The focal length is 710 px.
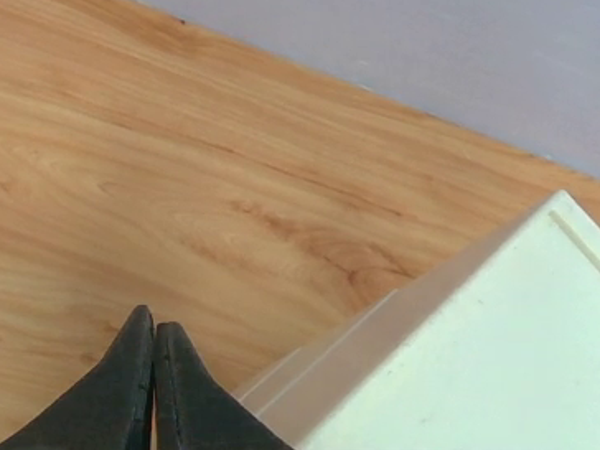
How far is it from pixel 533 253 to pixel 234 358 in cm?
24.4

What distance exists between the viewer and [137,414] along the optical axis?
90 mm

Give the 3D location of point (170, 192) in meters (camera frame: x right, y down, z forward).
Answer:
(-0.080, -0.020, 0.433)

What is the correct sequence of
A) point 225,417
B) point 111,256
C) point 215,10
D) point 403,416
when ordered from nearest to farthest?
point 225,417, point 403,416, point 111,256, point 215,10

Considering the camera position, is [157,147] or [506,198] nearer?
[157,147]

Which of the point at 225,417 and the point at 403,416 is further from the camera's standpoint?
the point at 403,416

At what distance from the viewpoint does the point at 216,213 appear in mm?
442

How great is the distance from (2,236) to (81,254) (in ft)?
0.149

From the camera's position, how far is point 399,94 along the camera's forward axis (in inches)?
21.40

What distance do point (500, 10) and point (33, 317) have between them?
1.110 ft

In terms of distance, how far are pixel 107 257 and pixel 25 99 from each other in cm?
11.3

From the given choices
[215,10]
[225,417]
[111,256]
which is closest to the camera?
[225,417]

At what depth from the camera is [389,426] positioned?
15.4cm

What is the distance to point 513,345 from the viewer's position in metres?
0.178

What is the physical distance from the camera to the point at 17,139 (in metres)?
0.402

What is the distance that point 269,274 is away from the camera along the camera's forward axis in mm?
440

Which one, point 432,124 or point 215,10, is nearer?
point 215,10

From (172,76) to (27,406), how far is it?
0.776 feet

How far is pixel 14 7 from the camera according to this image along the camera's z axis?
1.441 ft

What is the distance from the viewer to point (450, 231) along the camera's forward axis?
519 millimetres

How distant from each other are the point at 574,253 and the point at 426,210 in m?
0.319

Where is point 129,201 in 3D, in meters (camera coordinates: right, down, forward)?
(-0.103, -0.014, 0.419)

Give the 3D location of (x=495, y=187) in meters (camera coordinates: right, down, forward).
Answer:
(0.139, -0.027, 0.557)
